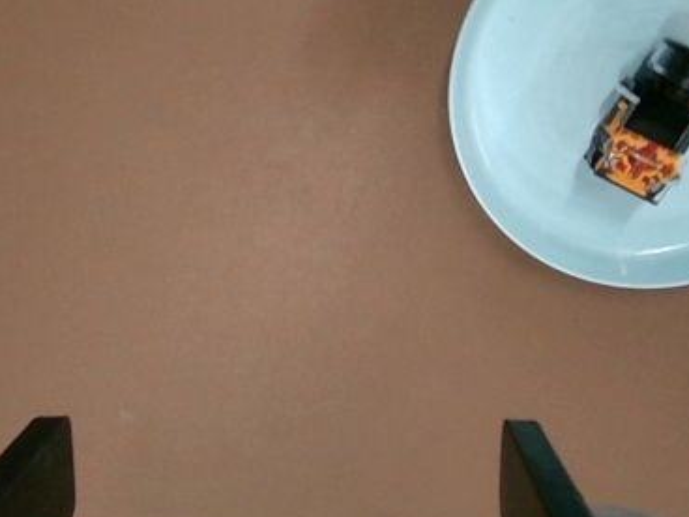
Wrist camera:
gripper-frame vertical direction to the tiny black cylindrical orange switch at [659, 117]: up
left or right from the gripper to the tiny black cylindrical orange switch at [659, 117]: right
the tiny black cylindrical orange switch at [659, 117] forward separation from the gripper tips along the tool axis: 15.5 cm
